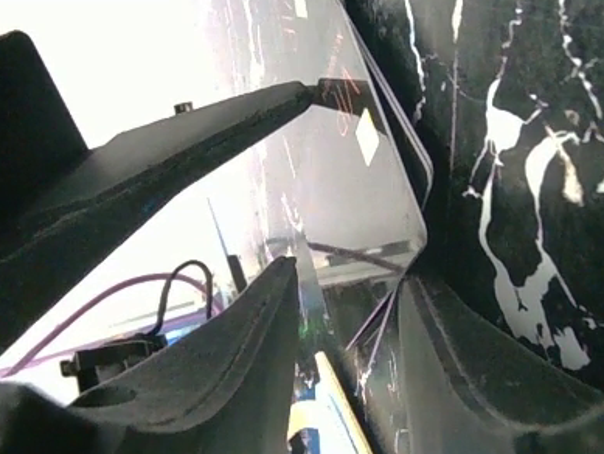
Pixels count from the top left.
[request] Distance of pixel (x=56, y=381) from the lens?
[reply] 52.1 cm
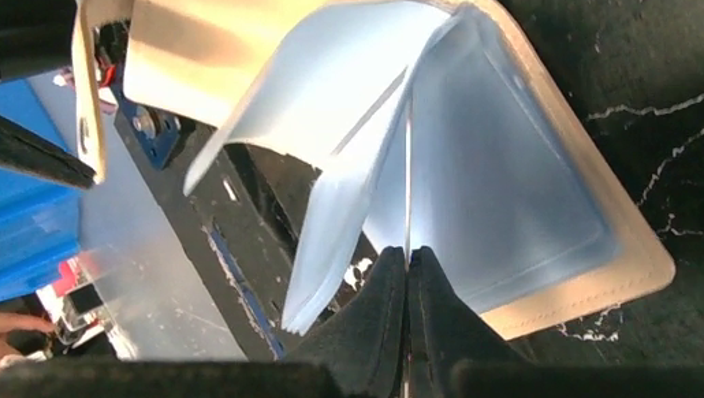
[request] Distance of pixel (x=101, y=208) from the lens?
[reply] 54.7 cm
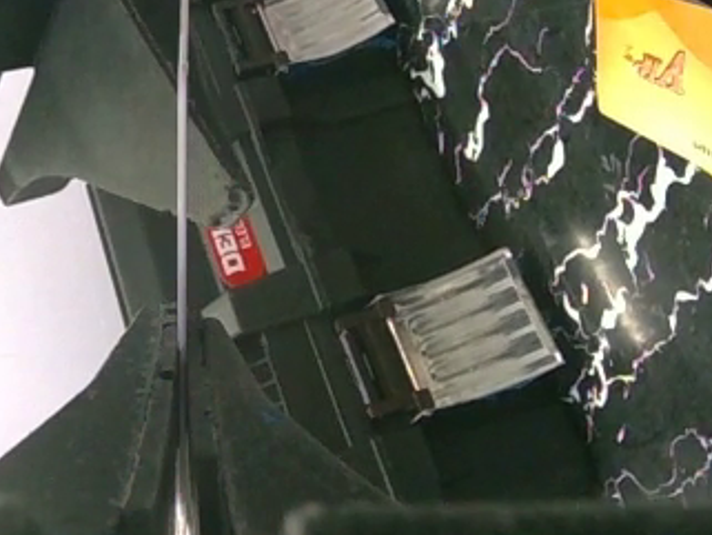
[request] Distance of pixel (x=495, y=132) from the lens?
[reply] 51.2 cm
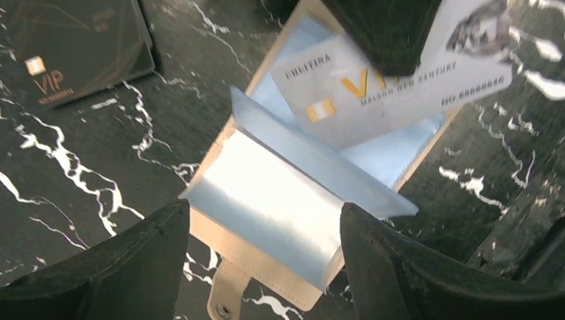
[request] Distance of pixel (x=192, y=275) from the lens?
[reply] 24.9 cm
